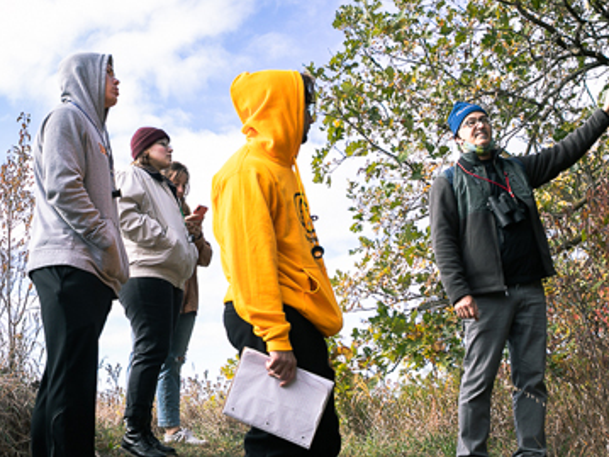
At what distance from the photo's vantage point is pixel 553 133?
20.2 ft

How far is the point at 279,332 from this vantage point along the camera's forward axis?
3.08m

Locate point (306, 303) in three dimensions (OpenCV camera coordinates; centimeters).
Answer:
(0, 32, 326)

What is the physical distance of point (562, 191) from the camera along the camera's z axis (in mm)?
6719

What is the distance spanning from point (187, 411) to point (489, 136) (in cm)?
499

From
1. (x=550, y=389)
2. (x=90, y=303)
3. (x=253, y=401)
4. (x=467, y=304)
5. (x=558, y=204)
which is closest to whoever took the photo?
(x=253, y=401)

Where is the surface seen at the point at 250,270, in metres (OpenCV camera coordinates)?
(-0.23, 0.17, 3.14)

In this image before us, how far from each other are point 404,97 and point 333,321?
11.2 ft

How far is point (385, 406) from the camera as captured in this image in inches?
318

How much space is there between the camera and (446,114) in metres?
6.24

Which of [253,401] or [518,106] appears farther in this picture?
[518,106]

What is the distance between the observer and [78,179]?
11.9 feet

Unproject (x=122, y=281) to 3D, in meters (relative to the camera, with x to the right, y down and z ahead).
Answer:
(-0.93, 0.27, 3.85)

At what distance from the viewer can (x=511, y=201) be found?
4.93 m

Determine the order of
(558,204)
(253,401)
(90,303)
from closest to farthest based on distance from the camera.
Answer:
(253,401) < (90,303) < (558,204)

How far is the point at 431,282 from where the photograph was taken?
21.0 ft

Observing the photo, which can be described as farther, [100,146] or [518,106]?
[518,106]

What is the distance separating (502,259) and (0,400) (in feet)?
11.0

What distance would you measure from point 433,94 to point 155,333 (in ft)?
9.41

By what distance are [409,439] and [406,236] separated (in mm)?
1862

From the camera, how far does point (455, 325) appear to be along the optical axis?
6.28 metres

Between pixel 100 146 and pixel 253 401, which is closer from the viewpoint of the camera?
pixel 253 401

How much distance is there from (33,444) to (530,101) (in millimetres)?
4348
